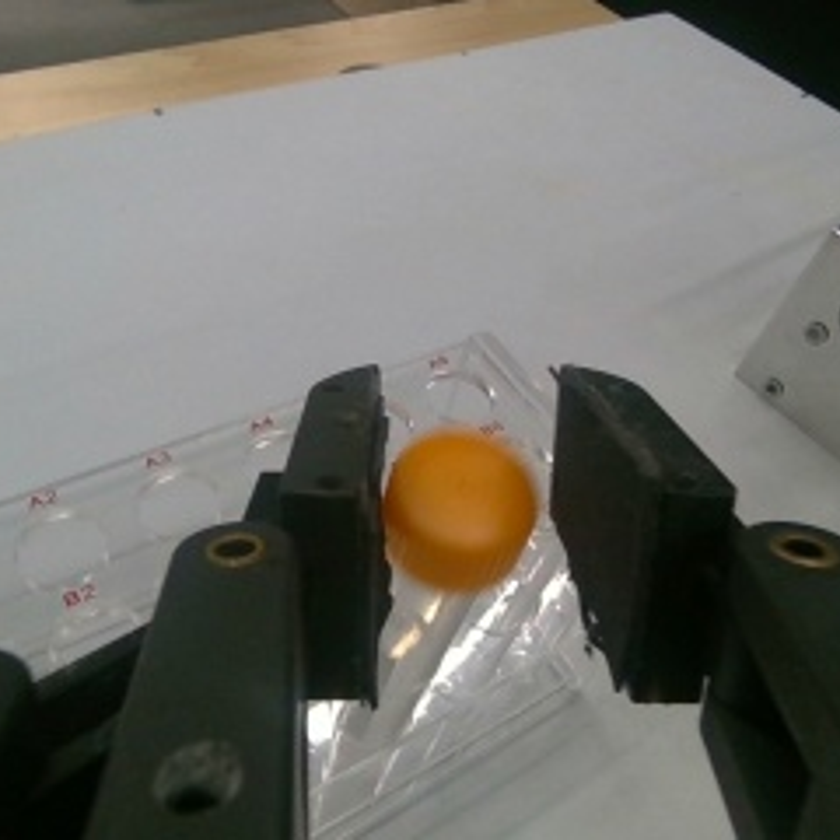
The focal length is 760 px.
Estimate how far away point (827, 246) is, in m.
0.259
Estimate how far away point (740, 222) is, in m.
0.385
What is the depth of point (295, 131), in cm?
38.6
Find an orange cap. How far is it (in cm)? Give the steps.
Position in the image: (460, 488)
Opposite edges: (431, 582), (485, 437)
Apparent span = sqrt((485 - 431)^2 + (582 - 437)^2) = 155 px
Physical span ≈ 1.9 cm
Depth = focal length * physical span / apparent span = 760 * 1.9 / 155 = 9.3 cm
